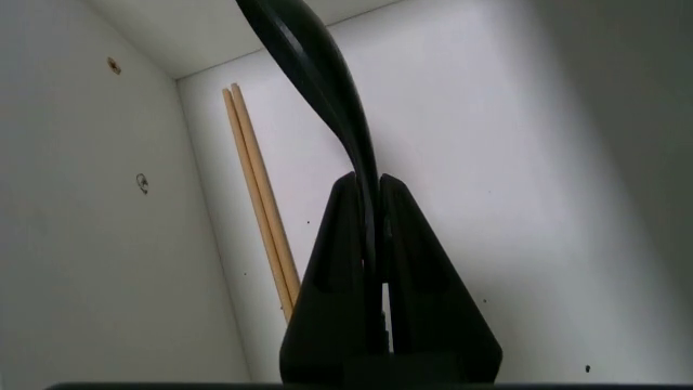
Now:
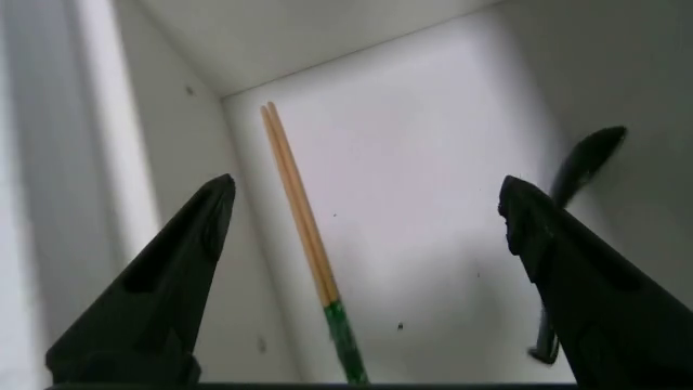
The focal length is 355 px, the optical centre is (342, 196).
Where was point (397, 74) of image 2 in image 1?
[389, 50]
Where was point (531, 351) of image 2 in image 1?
out of view
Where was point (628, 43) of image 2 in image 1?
out of view
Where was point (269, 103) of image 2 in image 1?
[232, 85]
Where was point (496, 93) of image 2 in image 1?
[510, 74]
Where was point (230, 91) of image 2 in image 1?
[187, 71]
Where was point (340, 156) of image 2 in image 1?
[316, 151]
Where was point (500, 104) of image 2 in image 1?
[515, 88]
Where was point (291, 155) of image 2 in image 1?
[258, 149]
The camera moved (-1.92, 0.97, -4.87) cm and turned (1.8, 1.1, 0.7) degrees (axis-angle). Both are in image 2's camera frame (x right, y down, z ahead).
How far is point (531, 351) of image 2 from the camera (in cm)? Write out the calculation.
In image 1: out of view, so can't triangulate
Depth: about 23.1 cm
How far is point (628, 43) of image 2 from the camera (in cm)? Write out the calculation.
In image 1: out of view, so can't triangulate
Depth: about 25.5 cm
